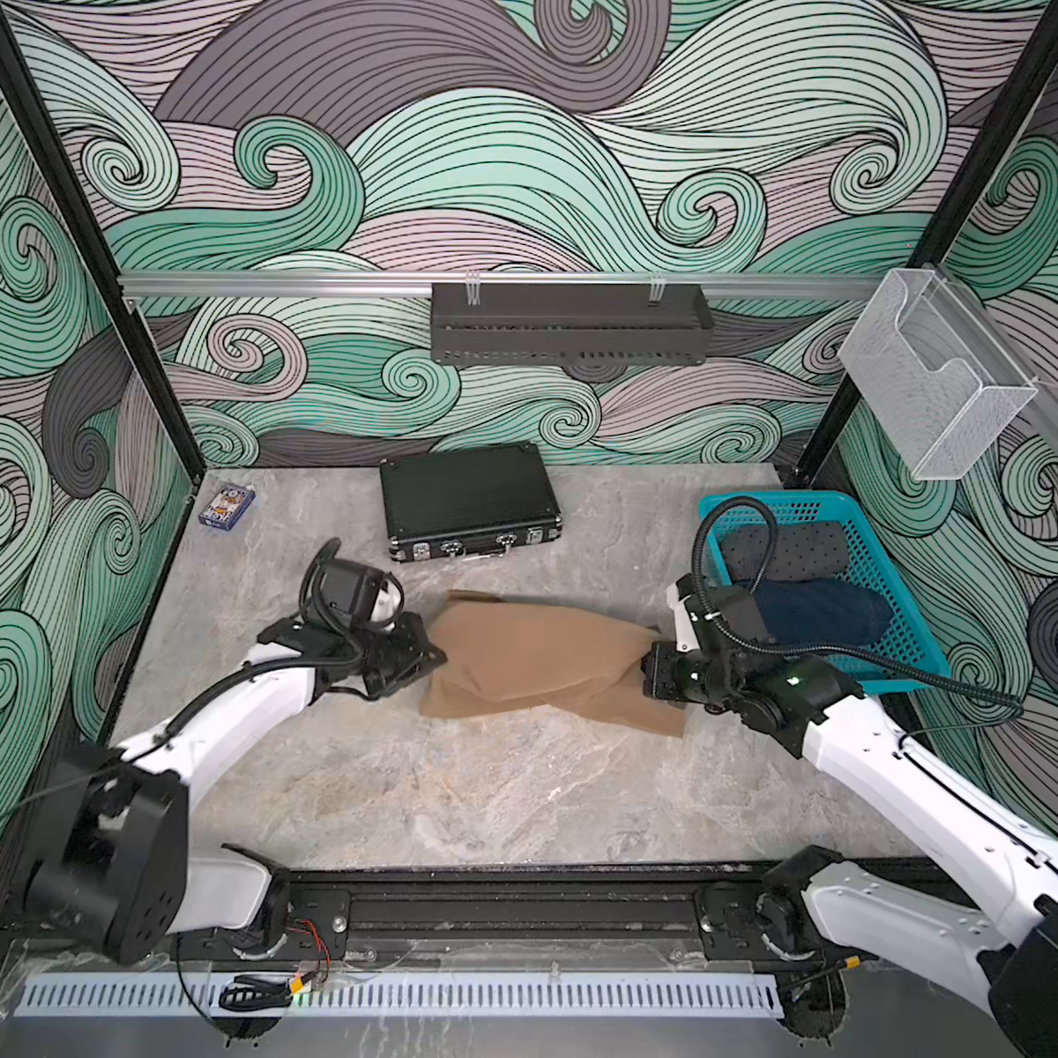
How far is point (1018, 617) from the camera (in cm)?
80.7
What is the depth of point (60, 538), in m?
0.879
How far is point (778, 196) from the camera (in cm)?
88.9
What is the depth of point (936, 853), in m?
0.467
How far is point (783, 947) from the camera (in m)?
0.677
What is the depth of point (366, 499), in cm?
119.6
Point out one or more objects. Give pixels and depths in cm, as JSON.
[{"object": "grey polka dot skirt", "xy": [801, 550], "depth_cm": 103.0}, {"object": "aluminium back rail", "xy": [135, 285], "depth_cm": 97.0}, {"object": "black hard case", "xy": [476, 502], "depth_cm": 112.5}, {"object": "white slotted cable duct", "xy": [34, 995], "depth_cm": 71.3}, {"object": "purple card box", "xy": [227, 506], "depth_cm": 116.2}]
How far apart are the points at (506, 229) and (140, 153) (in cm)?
49.6
